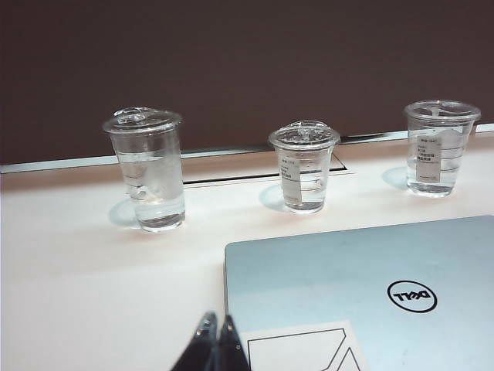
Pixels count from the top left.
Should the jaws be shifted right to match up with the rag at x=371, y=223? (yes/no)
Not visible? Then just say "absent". absent
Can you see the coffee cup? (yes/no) yes
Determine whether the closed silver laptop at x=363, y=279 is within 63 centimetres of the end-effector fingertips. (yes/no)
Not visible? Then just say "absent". yes
